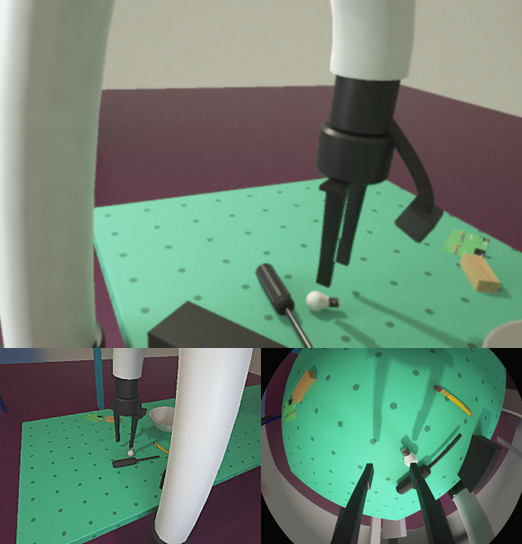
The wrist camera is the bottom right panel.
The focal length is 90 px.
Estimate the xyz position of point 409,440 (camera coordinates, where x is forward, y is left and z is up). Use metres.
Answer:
(0.127, -0.027, 0.008)

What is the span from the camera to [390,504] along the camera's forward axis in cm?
21.5

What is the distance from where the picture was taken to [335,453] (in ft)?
0.45

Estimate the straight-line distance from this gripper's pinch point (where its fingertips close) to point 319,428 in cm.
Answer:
14.2

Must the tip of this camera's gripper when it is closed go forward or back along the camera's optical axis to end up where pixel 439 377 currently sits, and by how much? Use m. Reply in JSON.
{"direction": "back", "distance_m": 0.024}

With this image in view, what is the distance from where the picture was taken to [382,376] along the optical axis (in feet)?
0.28

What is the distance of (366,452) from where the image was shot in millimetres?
134

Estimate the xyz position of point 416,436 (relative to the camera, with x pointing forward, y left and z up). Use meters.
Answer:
(0.124, -0.038, 0.013)

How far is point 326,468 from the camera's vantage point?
154mm

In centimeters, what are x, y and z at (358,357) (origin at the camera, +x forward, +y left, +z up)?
(6.8, 4.6, 12.6)

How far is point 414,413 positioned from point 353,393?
8.8cm

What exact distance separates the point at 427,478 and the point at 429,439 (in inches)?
3.55

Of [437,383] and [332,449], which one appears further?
[332,449]

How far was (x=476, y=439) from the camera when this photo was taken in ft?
0.36

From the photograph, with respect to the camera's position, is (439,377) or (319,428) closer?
(439,377)

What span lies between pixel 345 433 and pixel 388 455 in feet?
0.26

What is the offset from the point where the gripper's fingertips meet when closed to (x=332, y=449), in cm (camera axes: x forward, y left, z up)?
(2.5, 11.0, 2.2)

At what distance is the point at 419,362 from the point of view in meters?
0.07

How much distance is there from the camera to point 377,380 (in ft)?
0.29

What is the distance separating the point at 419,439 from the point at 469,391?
0.14m

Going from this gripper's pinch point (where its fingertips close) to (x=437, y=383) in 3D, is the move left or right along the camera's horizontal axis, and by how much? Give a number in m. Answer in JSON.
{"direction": "right", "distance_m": 0.066}

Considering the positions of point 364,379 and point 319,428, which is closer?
point 364,379

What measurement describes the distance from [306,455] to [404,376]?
0.26 meters

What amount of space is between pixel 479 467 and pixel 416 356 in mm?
217

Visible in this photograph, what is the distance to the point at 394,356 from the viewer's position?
71mm
